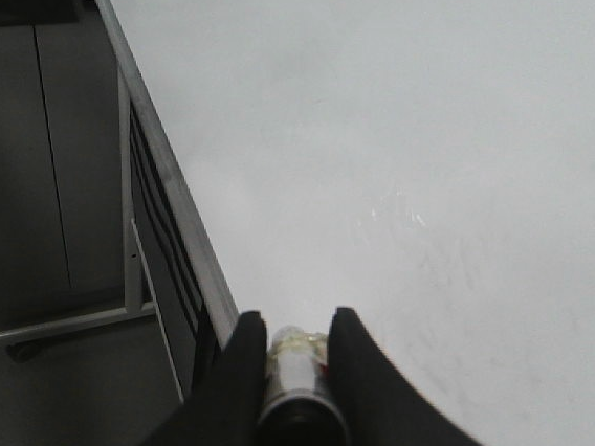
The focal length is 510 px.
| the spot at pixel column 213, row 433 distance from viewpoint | 0.069 m |
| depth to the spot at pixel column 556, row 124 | 0.261 m |
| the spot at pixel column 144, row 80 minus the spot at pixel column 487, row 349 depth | 0.285 m |
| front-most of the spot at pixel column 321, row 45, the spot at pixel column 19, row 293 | the spot at pixel column 321, row 45 |
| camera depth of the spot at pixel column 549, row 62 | 0.276 m |
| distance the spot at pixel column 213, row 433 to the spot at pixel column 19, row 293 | 1.236 m |
